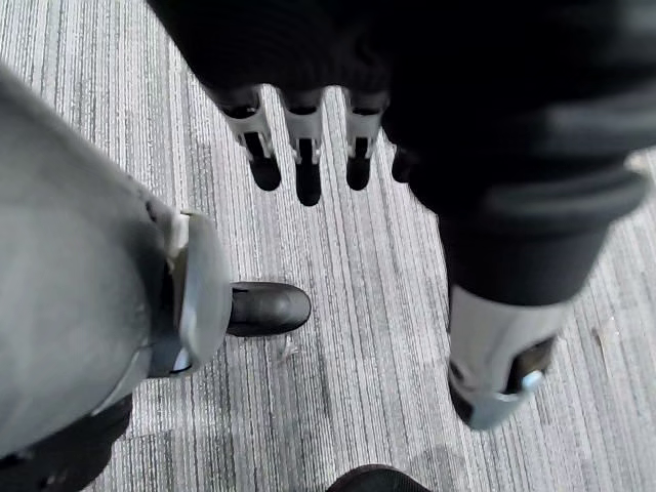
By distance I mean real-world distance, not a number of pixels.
The direct distance between the spot at (129, 84) and the spot at (311, 173) works out to 416 millimetres.
Of the spot at (122, 269) and the spot at (129, 84), the shallower in depth is the spot at (122, 269).
Of the two, the spot at (311, 173) and the spot at (320, 247), the farther is the spot at (320, 247).
The depth at the spot at (287, 231) is 432 millimetres.
In camera coordinates, the spot at (135, 367) has a depth of 107 millimetres.
The estimated depth of the spot at (587, 465) from the camera is 484 millimetres.
The segment joining the spot at (287, 231) and the spot at (320, 247) has a length of 52 millimetres.
Taking depth into account, the spot at (587, 465) and the spot at (135, 367) are 670 millimetres apart.
